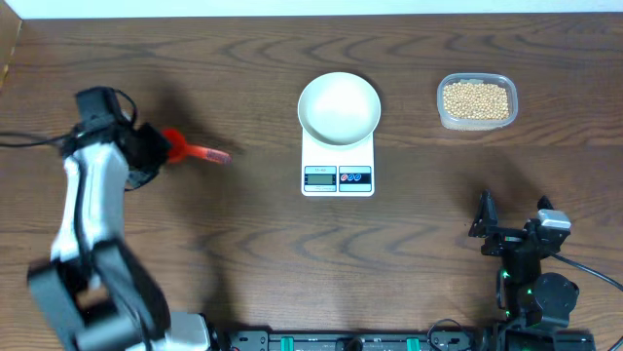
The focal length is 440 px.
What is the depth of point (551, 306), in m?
0.578
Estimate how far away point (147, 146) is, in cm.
75.1
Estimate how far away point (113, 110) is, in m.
0.684
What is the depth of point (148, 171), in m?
0.781
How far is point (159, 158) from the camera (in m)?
0.780
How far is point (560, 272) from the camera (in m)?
0.596
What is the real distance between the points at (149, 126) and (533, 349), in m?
0.699
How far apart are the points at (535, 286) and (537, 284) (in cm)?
0.4
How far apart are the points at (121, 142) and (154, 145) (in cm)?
16.6
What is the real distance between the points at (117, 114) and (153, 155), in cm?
10.3
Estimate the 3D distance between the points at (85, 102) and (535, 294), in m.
0.688
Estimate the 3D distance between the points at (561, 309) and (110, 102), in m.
0.703
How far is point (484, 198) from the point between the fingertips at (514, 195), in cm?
5.4
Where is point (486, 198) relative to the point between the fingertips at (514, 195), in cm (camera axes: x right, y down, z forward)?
-5.4, 0.4, -1.6
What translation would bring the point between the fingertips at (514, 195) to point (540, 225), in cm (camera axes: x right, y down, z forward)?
4.3, 5.1, -0.3
